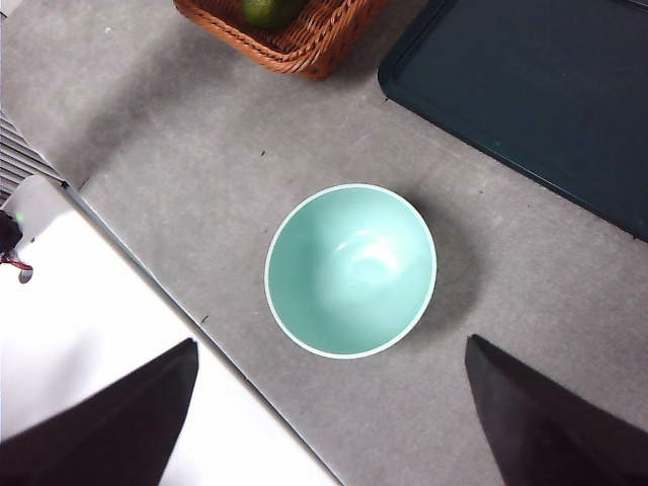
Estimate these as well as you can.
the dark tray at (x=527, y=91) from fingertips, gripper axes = right by 15 centimetres / up by 5 centimetres / forward by 27 centimetres
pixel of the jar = no jar in view
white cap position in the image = not in view
